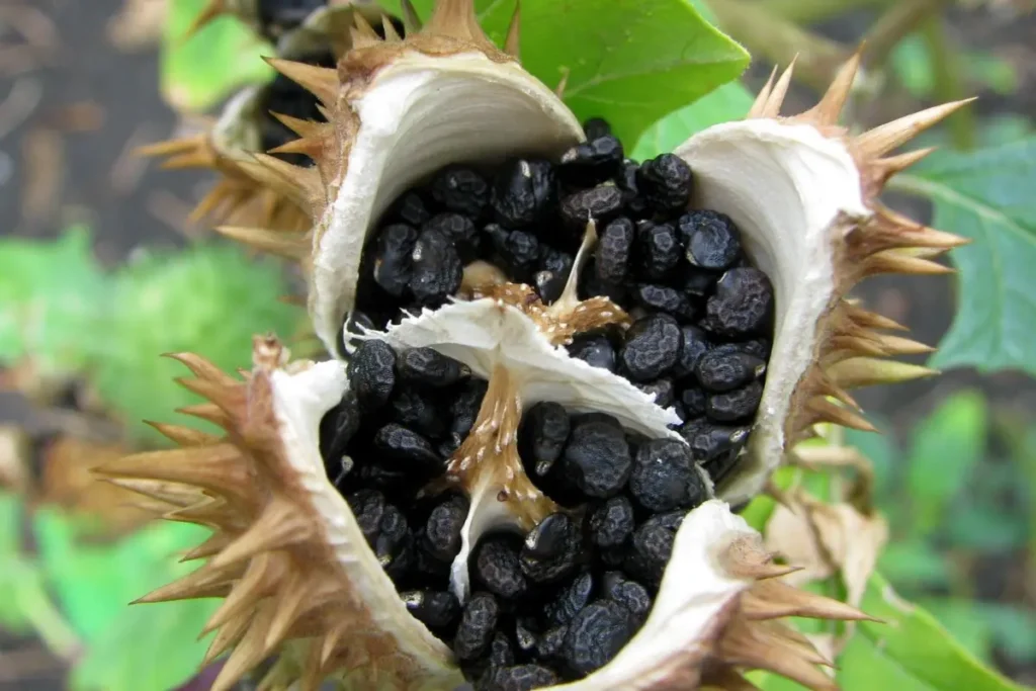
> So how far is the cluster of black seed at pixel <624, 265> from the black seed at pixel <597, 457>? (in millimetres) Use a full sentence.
The 3D distance between the cluster of black seed at pixel <624, 265> and the black seed at pixel <597, 457> comes to 8 mm.
